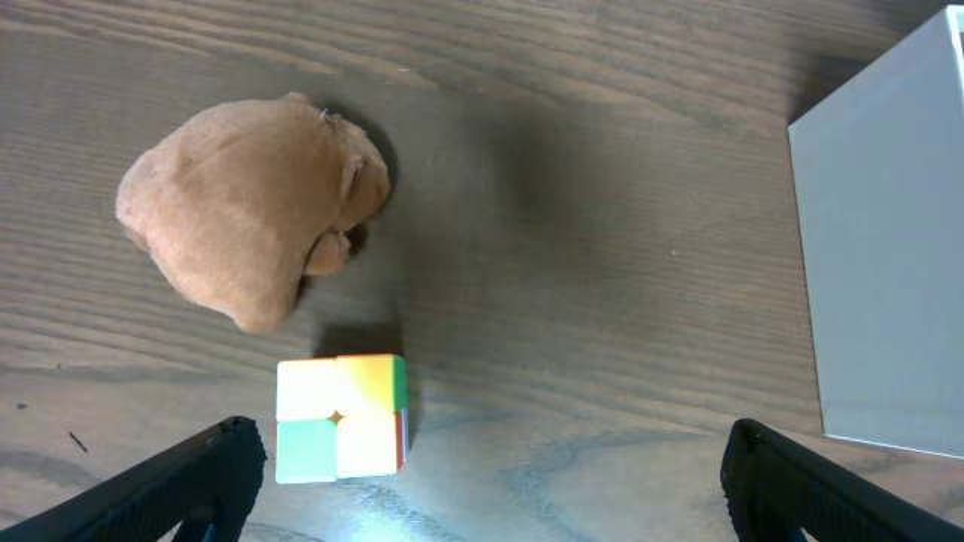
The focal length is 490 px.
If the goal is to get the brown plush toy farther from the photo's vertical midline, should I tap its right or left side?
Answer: Right
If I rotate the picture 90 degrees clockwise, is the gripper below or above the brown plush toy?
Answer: Below
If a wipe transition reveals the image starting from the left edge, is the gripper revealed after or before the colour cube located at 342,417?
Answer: After
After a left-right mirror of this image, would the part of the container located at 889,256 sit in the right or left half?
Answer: Left
